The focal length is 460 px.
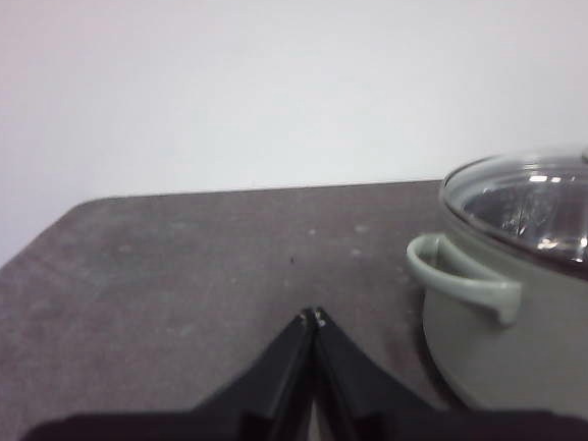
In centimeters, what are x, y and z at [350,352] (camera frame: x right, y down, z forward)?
(1.2, 2.9, 10.0)

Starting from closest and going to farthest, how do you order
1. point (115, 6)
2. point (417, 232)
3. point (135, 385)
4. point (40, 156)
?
point (135, 385)
point (417, 232)
point (115, 6)
point (40, 156)

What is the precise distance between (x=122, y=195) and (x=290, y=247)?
1.250 feet

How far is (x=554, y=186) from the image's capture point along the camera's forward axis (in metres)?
0.379

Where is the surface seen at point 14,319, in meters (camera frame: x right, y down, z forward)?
(-0.269, 0.096, 0.457)

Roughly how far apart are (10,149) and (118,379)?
1.868 ft

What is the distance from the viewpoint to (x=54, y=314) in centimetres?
46.4

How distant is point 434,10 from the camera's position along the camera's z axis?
0.695 meters

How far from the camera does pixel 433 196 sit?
0.724 meters

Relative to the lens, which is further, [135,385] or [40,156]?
[40,156]

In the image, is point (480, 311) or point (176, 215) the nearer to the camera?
point (480, 311)

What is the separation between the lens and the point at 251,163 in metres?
0.801

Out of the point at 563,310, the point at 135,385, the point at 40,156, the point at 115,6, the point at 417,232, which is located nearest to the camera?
the point at 563,310

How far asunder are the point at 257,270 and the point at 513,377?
32.3 centimetres

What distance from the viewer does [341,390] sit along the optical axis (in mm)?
85

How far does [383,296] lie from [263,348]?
13.7cm

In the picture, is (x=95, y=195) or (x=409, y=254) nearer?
(x=409, y=254)

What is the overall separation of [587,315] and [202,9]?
666 mm

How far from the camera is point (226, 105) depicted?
0.759m

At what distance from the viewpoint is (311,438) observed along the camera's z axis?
0.979ft

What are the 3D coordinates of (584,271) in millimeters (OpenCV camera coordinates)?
(134, 23, 209)

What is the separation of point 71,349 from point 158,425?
402mm

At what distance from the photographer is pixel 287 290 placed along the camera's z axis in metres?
0.480
